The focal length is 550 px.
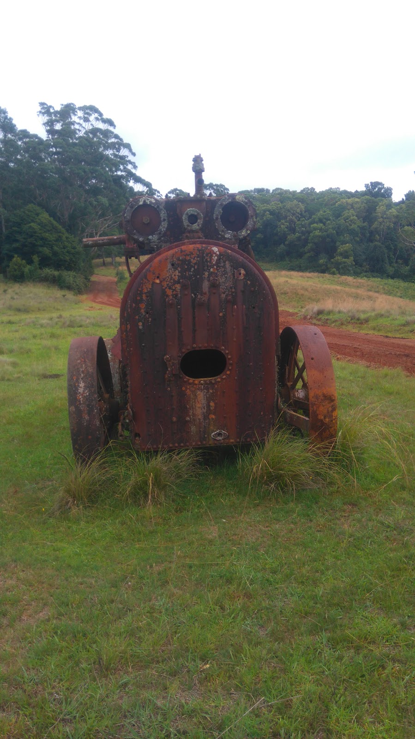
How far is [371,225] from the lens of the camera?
5384 centimetres

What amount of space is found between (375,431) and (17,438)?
4.02m

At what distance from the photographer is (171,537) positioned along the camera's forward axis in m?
3.85

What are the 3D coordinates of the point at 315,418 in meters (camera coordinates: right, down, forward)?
(0.91, 0.41, 4.61)

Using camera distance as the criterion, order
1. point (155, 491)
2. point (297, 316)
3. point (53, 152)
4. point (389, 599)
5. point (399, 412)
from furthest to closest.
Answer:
1. point (53, 152)
2. point (297, 316)
3. point (399, 412)
4. point (155, 491)
5. point (389, 599)

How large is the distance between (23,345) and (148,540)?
10898mm

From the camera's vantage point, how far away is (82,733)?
2.20 meters

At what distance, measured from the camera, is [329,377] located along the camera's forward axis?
15.3 ft

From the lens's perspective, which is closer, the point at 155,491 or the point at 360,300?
the point at 155,491

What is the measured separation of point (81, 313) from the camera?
23609mm

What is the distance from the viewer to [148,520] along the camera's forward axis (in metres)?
4.08

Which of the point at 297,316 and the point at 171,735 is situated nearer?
the point at 171,735

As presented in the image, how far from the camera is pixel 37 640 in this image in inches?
109

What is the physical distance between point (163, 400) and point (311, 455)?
133 cm

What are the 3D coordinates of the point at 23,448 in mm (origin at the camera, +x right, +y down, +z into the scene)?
(-2032, 871, 6062)

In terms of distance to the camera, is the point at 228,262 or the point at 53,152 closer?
the point at 228,262

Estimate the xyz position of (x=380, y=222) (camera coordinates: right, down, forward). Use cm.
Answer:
(1648, -1403, 5231)

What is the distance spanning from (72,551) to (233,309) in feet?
7.48

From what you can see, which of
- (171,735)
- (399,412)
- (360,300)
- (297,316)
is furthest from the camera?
(360,300)

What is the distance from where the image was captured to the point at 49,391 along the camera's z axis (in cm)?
881

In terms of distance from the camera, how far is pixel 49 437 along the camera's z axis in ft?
21.2

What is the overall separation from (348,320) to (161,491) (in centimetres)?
1598

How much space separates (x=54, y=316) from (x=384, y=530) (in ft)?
65.6
